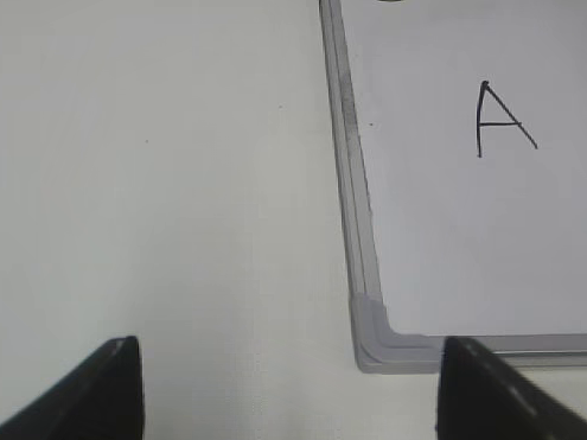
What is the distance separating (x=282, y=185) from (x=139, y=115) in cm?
14.6

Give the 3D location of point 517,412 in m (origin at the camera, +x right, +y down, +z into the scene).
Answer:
(0.033, 0.028, 0.088)

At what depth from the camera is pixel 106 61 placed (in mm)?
538

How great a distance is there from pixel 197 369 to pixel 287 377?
0.056m

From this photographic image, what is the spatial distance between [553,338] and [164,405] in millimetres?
239

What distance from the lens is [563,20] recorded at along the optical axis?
562 millimetres

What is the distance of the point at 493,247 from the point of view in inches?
16.01

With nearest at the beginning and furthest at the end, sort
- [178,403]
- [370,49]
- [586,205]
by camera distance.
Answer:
1. [178,403]
2. [586,205]
3. [370,49]

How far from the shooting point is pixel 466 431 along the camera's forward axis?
104 millimetres

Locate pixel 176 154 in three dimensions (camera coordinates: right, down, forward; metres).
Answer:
(-0.095, -0.053, 0.467)

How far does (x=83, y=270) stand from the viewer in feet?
1.309

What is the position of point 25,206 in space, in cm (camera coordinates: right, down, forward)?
(-20.2, -1.0, 43.3)

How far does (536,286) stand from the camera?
0.388 metres

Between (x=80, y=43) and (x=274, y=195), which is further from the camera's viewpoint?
(x=80, y=43)

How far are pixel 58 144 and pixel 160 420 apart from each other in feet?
0.829

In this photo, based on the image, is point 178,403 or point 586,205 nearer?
point 178,403

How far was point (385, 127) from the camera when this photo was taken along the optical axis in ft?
1.568

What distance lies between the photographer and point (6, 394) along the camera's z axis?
346 mm

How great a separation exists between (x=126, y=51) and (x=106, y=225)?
0.673 feet

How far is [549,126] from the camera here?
1.568 feet

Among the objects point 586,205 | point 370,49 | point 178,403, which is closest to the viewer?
point 178,403

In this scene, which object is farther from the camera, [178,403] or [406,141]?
[406,141]

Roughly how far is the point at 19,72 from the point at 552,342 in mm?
486
